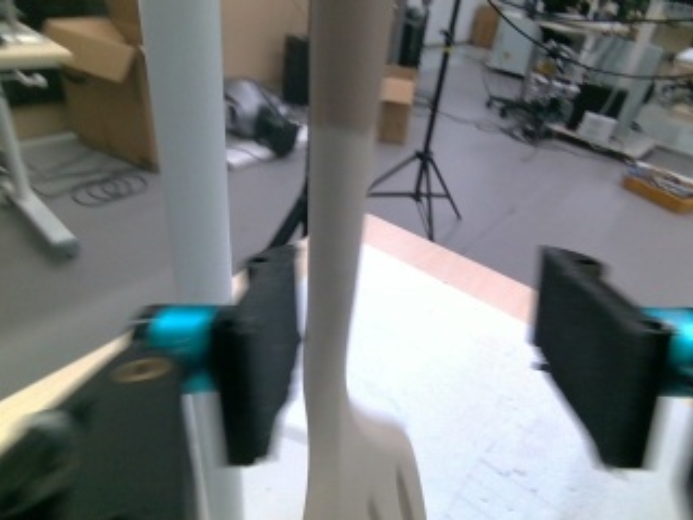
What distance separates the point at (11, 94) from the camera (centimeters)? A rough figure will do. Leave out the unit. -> 209
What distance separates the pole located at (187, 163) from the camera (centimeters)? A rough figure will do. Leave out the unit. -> 14
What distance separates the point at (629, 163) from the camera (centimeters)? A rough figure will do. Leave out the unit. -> 305
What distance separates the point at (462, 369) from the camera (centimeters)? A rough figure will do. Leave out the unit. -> 45
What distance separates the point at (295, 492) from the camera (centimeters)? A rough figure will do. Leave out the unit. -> 33
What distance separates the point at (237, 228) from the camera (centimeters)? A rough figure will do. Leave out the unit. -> 189
